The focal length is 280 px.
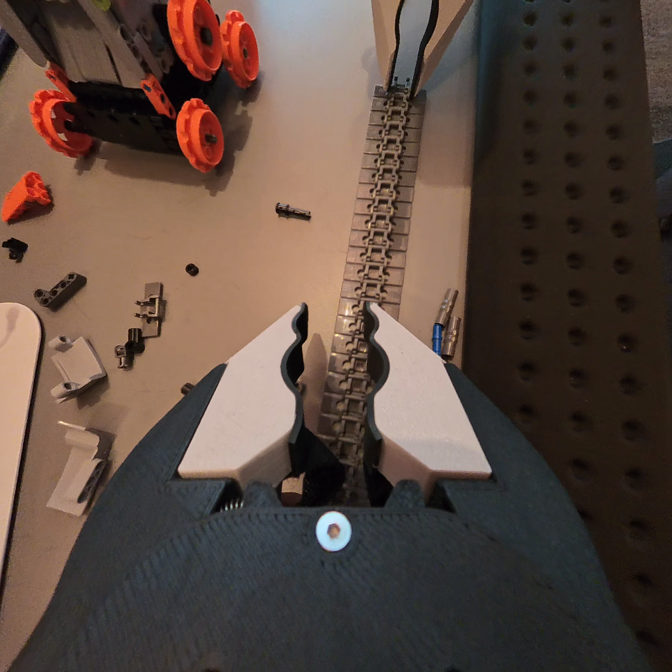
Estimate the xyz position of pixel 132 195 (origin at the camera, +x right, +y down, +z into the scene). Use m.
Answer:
(-0.156, -0.108, 0.216)

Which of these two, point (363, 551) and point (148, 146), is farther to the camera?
point (148, 146)

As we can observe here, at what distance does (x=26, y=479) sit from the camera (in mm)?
178

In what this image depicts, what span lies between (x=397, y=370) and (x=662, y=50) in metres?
1.919

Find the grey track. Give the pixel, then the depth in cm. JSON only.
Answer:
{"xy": [382, 225], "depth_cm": 19.2}

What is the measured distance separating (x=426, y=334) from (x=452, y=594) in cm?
14.4

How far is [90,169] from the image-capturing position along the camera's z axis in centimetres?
22.4

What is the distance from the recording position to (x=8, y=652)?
0.519 ft

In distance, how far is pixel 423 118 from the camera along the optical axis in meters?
0.207

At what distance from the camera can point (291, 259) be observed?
193mm

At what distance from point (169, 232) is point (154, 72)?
0.091 meters

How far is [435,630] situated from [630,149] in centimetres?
25.3

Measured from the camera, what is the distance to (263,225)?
20.0cm

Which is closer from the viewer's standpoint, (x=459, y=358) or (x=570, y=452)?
(x=570, y=452)

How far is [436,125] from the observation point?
0.671 feet

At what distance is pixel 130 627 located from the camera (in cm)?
3.9

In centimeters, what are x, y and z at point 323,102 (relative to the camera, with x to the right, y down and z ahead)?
(-1.0, -18.0, 21.8)

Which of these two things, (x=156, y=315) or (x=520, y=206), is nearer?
(x=520, y=206)
